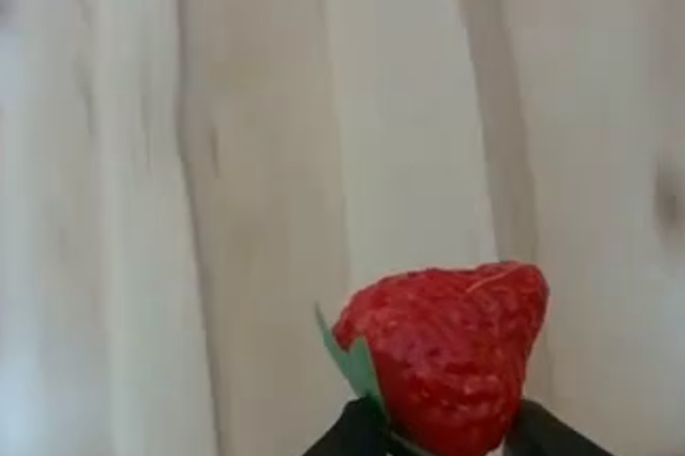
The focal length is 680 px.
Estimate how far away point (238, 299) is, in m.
0.22
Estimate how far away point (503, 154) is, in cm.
19.9
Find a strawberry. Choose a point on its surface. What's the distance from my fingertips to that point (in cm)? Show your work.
Where the fingertips would meet: at (443, 430), depth ≈ 11.0 cm
Strawberry: at (446, 324), depth ≈ 9.7 cm
Ahead = object depth − fingertip depth = 9.7 − 11.0 = -1.3 cm
Right of the fingertips ≈ -0.1 cm
Down from the fingertips ≈ -1.7 cm
Distance = √(ahead² + right² + down²) = √((-1.3)² + (-0.1)² + (-1.7)²) = 2.1 cm
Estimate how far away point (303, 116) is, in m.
0.22
